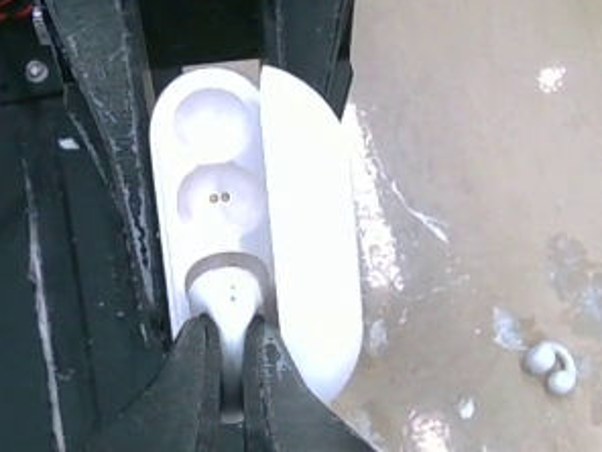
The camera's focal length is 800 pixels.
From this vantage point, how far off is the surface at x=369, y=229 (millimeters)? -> 454
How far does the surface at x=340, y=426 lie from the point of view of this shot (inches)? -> 3.6
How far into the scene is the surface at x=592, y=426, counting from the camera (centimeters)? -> 42.0
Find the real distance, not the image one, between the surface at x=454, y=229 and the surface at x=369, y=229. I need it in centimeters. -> 4.8
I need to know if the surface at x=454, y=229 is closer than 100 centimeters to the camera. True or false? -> True.
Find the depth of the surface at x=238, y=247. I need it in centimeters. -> 15.2
